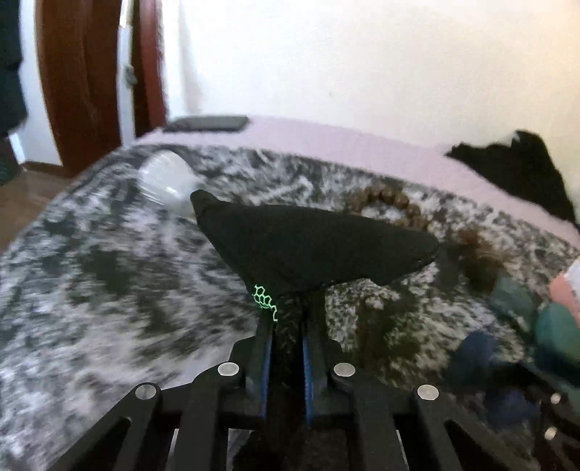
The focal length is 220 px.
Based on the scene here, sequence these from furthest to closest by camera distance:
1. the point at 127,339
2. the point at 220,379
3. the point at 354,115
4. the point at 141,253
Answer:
the point at 354,115 → the point at 141,253 → the point at 127,339 → the point at 220,379

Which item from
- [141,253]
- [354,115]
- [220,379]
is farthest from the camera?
[354,115]

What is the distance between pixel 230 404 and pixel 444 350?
16.4 cm

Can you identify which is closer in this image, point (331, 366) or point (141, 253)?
point (331, 366)

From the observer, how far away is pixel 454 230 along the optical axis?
0.737ft

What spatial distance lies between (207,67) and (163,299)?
0.669 m

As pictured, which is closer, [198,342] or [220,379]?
[220,379]

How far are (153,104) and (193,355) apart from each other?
83.4 centimetres

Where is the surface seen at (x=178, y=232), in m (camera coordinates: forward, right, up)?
(0.214, -0.101, 0.011)

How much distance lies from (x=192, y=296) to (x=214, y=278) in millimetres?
24

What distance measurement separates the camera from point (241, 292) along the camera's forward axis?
0.581 feet

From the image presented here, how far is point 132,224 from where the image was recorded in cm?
21.7

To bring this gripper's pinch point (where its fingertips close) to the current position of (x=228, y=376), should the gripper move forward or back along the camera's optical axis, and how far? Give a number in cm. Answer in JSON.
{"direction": "back", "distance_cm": 6.1}

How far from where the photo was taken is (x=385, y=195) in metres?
0.249

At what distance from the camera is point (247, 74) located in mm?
519

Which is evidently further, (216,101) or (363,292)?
(216,101)

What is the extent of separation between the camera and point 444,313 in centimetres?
16.1

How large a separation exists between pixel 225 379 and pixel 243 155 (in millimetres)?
293

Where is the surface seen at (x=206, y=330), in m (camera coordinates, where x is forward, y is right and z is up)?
(0.156, -0.055, -0.061)

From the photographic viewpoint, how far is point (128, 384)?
0.118 m

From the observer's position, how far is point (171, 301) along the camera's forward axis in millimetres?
168

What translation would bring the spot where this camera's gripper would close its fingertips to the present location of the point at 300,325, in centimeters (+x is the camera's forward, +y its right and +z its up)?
(-2.9, 0.8, -0.1)

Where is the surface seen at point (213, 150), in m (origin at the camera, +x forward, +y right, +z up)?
(0.316, -0.101, 0.134)

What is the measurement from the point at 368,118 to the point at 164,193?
1.667 ft

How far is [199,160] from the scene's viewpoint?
29.8 centimetres

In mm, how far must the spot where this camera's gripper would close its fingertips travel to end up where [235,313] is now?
52

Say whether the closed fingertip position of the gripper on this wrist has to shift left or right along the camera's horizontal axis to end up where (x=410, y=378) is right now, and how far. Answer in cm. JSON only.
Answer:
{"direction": "right", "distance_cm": 8.7}
